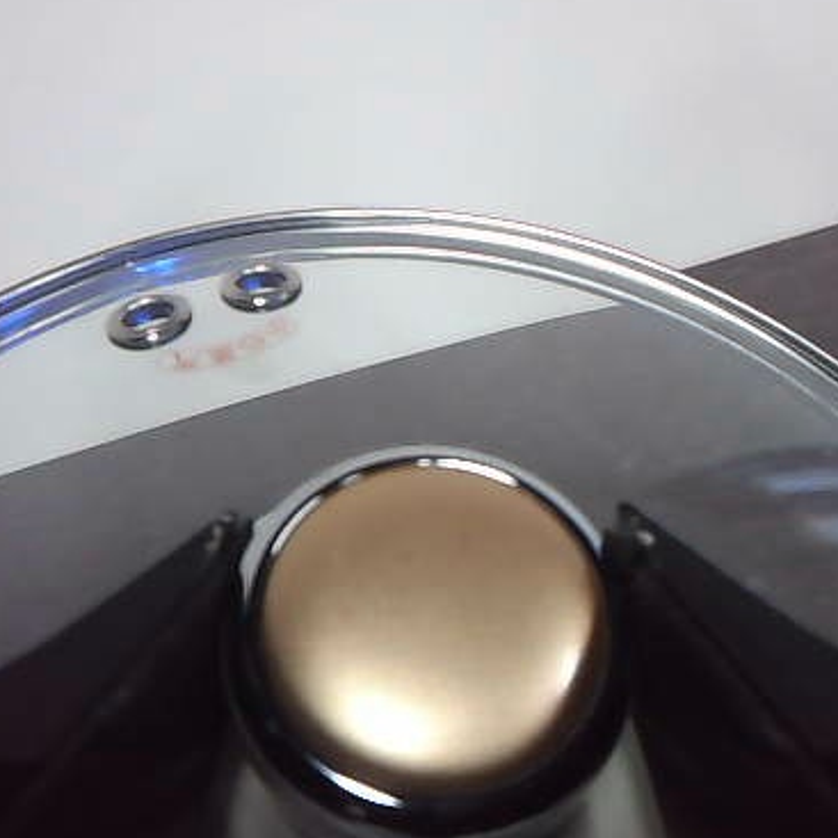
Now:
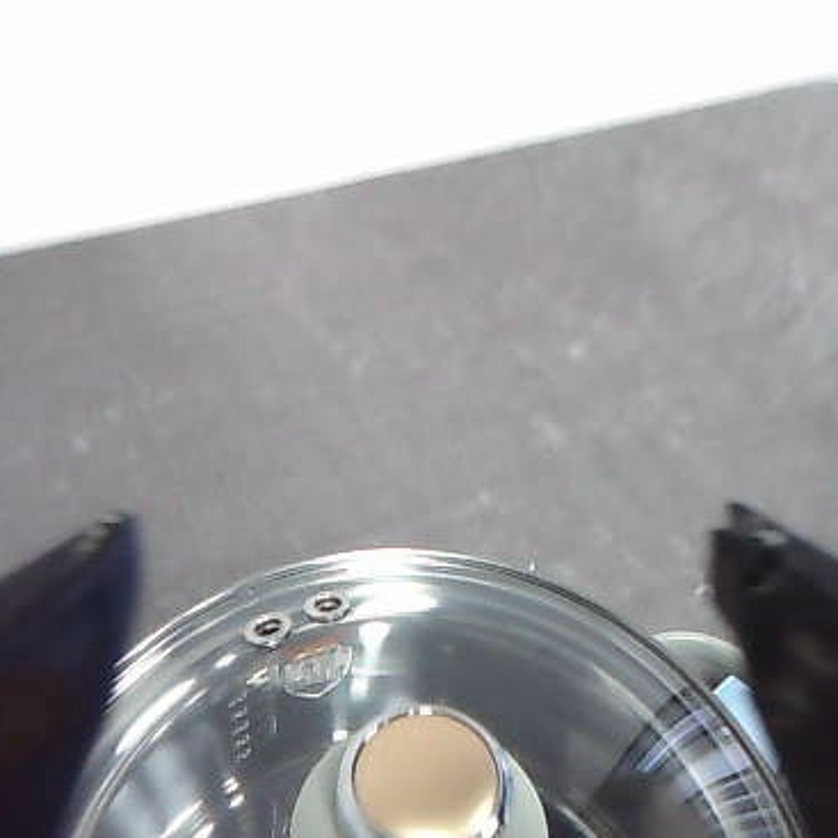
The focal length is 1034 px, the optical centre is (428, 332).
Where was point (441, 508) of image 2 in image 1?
hidden
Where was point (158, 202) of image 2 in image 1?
[447, 324]
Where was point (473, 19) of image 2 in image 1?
[717, 138]
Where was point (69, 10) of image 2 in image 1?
[374, 176]
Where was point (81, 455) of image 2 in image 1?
hidden
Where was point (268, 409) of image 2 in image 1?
hidden
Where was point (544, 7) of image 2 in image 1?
[785, 119]
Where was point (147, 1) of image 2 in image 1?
[434, 161]
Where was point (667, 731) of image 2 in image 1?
out of view
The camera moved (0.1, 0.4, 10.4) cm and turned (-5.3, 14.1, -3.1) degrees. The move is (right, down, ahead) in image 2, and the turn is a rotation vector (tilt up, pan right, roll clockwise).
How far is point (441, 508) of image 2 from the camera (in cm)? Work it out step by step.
In image 1: hidden, so can't triangulate
Depth ~ 60.8 cm
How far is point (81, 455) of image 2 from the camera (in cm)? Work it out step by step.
In image 1: hidden, so can't triangulate
Depth ~ 62.2 cm
